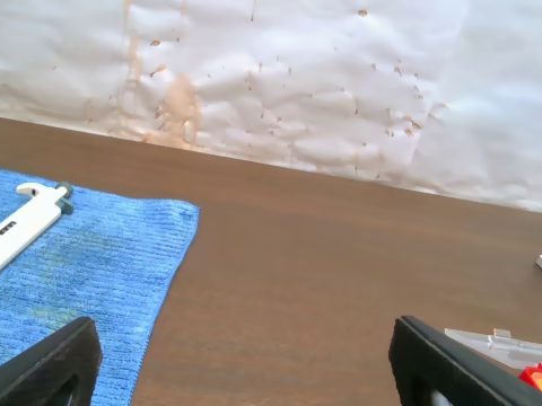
Which of point (x=213, y=115) and point (x=198, y=264) is the camera farther from?
point (x=213, y=115)
Checking: how far is the rough white wall at (x=334, y=90) from my camera right now? Round it.
The depth is 57 cm.
Between the rough white wall at (x=334, y=90) and point (x=198, y=264), what's the distance? Round it.
That's roughly 36 cm.
Which sits further from the lens, point (x=307, y=202) or point (x=212, y=248)?
Point (x=307, y=202) is the more distant one.
